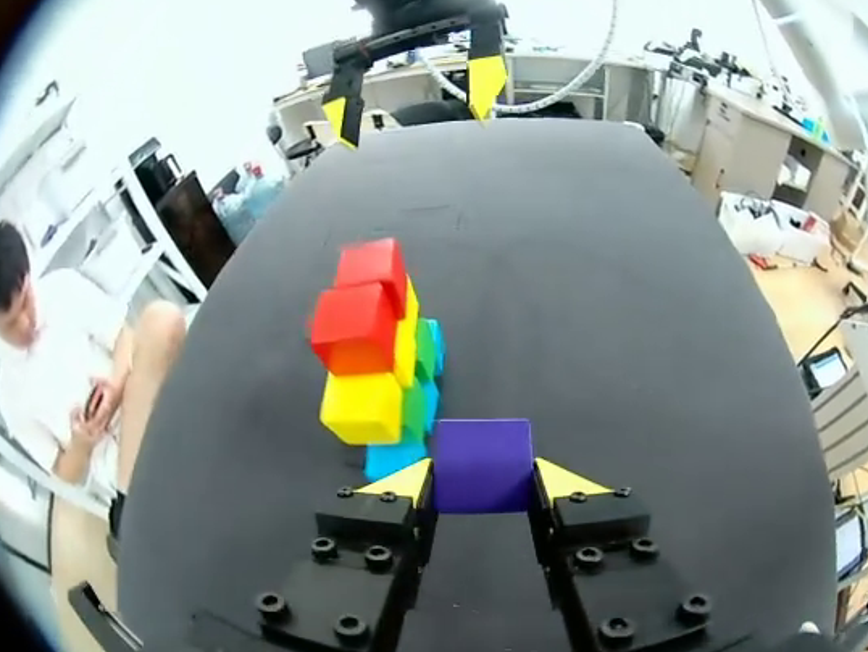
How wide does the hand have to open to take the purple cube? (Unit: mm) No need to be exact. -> 30 mm
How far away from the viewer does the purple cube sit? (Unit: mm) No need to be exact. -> 98 mm
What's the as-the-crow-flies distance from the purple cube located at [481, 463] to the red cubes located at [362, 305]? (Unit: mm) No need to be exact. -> 84 mm
